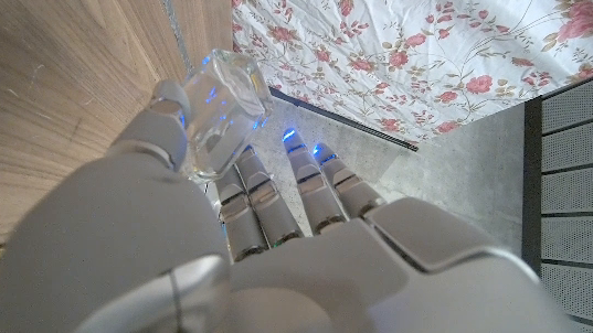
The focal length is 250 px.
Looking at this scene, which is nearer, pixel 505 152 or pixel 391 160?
pixel 391 160

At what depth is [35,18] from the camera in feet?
0.52

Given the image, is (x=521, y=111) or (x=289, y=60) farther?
(x=521, y=111)

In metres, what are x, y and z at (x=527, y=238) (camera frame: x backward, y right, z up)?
(-1.227, 1.102, -0.322)

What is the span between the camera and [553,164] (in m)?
1.22

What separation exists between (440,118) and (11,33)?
3.267ft

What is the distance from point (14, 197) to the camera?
17.4 cm

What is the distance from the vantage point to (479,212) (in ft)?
4.01

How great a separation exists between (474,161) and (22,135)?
1.53 m

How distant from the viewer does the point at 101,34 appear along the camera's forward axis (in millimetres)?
221

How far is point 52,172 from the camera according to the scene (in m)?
0.20

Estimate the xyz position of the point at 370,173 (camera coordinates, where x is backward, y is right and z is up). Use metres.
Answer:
(-1.119, 0.326, -0.032)

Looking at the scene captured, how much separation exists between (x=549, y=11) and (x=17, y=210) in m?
0.79

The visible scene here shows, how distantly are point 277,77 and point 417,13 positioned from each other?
0.47 m

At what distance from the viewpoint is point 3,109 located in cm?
15.3

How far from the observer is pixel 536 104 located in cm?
136.3

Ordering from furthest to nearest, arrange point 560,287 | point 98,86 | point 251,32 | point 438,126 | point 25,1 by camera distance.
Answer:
point 560,287, point 438,126, point 251,32, point 98,86, point 25,1

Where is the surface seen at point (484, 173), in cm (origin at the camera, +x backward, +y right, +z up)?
(-126.7, 92.2, -3.6)

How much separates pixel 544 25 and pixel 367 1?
33.5 cm

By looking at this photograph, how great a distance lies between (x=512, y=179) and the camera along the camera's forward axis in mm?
1304

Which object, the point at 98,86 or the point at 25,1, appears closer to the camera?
the point at 25,1

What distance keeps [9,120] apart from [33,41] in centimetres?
5.2

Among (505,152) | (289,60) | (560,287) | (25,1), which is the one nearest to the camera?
(25,1)
